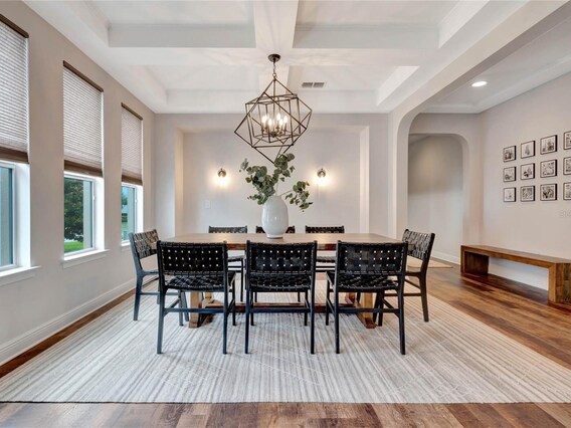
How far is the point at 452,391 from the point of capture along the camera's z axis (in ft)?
5.78

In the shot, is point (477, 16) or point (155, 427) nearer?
point (155, 427)

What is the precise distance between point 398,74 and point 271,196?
262 centimetres

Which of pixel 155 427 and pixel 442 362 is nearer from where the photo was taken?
pixel 155 427

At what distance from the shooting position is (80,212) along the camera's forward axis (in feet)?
9.64

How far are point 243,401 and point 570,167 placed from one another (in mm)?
4614

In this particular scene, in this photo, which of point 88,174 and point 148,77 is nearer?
point 88,174

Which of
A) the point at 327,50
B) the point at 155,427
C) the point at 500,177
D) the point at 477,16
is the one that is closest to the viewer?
the point at 155,427

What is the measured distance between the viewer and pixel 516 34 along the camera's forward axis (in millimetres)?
2462

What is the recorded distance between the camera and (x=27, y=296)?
212cm

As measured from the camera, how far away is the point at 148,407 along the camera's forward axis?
1539mm

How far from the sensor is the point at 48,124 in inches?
92.5

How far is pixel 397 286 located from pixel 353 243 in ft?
1.61

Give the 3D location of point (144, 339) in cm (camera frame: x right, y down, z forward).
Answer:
(-118, 104, 233)

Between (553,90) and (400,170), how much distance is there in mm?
2062

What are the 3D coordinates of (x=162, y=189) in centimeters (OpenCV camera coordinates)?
(-209, -42, 473)

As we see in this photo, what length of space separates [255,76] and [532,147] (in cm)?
406

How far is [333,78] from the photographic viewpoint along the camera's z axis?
4076mm

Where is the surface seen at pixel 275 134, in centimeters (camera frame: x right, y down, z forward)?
(-10, -81, 289)

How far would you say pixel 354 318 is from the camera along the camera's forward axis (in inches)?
112

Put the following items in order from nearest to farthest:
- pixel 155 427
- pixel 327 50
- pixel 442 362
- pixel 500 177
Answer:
pixel 155 427
pixel 442 362
pixel 327 50
pixel 500 177

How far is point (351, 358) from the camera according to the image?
6.88ft

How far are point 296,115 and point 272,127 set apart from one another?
2043 millimetres
